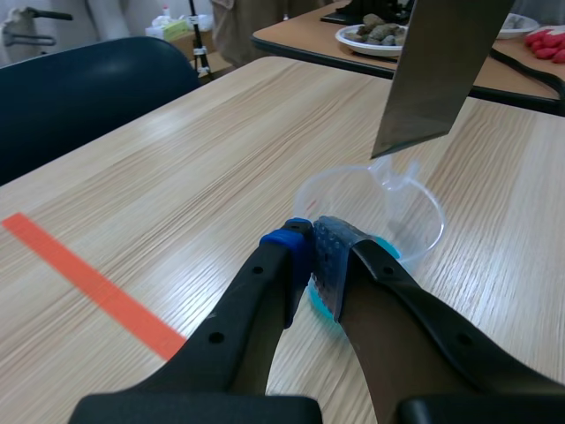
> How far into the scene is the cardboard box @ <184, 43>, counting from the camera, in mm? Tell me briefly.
It's roughly 1937 mm from the lens.
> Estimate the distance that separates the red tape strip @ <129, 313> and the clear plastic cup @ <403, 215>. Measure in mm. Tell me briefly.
Approximately 221 mm.
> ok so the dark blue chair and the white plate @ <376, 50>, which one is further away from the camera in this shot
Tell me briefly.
I'd go with the white plate.
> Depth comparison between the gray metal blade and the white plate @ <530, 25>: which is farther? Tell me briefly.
That's the white plate.
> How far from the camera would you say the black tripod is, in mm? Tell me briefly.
That's 1778 mm.
